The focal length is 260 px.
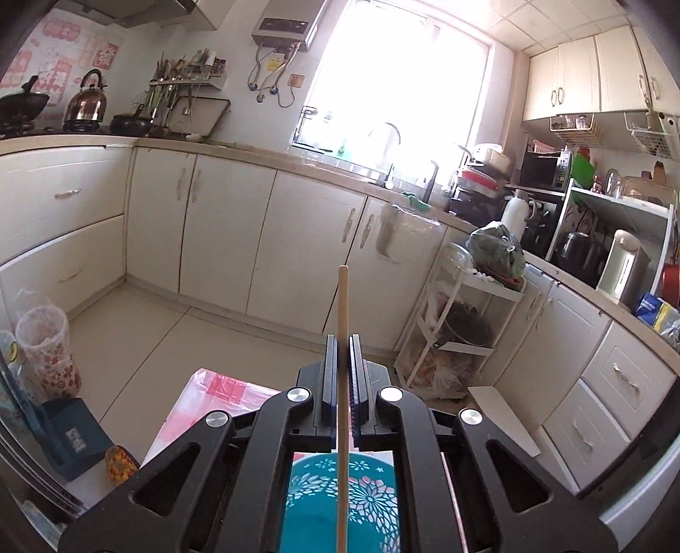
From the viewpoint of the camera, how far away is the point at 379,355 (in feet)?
4.13

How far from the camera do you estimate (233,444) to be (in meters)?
0.06

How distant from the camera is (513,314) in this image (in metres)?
0.94

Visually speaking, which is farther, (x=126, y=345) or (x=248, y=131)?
(x=248, y=131)

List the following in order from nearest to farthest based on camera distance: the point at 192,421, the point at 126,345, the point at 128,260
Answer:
the point at 192,421 < the point at 126,345 < the point at 128,260

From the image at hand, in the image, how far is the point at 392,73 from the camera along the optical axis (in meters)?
1.26

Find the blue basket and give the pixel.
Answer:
(331,502)

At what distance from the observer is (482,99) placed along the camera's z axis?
1.27m

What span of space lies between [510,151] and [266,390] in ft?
6.04

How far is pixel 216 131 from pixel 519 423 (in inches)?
81.34

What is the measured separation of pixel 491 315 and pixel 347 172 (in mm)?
1093

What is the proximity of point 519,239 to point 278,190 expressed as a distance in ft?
3.78

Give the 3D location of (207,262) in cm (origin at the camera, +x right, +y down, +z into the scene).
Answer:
(-58.3, -6.4, 106.7)

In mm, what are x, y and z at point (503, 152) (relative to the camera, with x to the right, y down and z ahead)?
(1064, -796, 1295)

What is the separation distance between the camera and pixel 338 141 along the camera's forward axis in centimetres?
142.5

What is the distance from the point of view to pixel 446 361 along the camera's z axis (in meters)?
1.00

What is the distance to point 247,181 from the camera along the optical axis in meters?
0.95

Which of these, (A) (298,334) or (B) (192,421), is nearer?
(B) (192,421)
